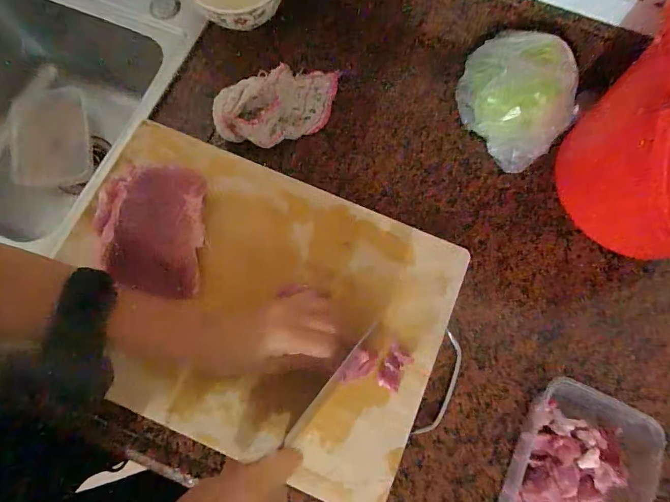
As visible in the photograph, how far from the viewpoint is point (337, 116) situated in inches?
19.04

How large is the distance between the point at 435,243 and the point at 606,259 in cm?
19.3

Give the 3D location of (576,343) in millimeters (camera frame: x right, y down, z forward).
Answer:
(254, 97, 417)

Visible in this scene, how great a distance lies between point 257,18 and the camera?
466 millimetres

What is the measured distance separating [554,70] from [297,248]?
0.322m

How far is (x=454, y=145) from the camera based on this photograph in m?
0.476

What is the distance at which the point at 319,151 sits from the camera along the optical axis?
470mm

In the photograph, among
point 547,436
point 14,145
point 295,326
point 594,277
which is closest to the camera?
point 295,326

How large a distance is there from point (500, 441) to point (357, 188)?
0.303 meters

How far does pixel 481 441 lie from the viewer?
0.395 metres

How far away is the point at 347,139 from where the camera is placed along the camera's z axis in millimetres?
477

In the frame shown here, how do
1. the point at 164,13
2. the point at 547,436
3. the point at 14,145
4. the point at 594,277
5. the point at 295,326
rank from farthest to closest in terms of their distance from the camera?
the point at 14,145
the point at 164,13
the point at 594,277
the point at 547,436
the point at 295,326

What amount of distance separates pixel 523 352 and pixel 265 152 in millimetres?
357

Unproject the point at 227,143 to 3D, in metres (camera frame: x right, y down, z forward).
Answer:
(-0.126, -0.126, 0.466)

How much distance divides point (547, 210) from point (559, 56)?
0.527 ft

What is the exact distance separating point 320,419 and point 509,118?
0.366 meters

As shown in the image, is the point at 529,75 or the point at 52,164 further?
the point at 52,164

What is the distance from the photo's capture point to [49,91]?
0.654 meters

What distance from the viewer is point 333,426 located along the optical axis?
1.257 ft

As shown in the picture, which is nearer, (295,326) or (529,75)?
(295,326)

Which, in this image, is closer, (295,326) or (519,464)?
(295,326)

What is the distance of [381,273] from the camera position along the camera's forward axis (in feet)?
1.372

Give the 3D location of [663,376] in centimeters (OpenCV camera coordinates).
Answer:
(33.4, 12.8, 40.4)
